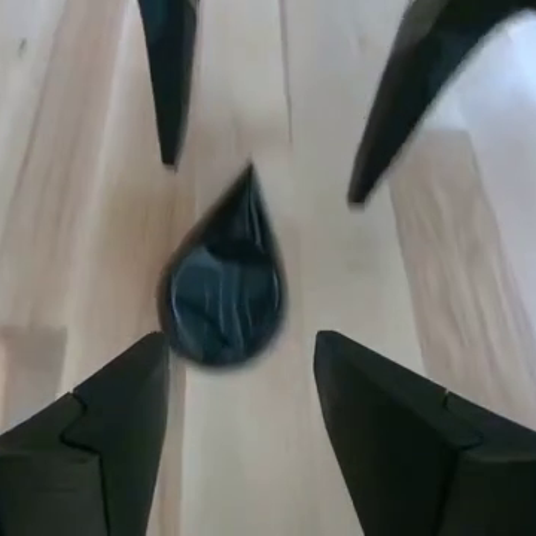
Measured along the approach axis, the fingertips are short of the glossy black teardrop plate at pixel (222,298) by 0.070 m.
